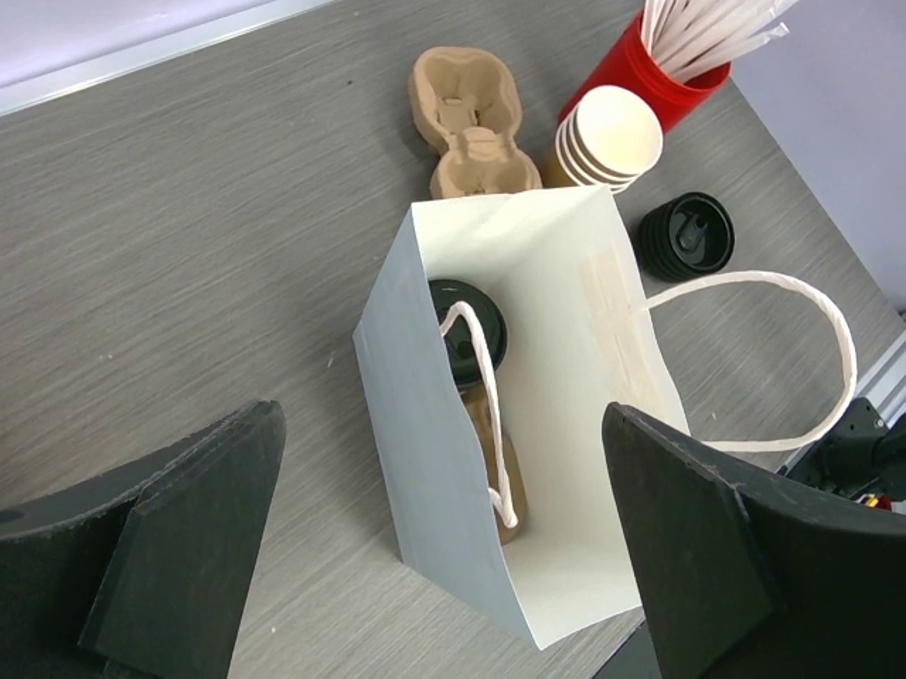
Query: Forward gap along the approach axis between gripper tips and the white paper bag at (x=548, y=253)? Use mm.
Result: 194
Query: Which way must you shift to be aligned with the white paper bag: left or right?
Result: right
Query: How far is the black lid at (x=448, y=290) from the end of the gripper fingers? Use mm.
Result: 273
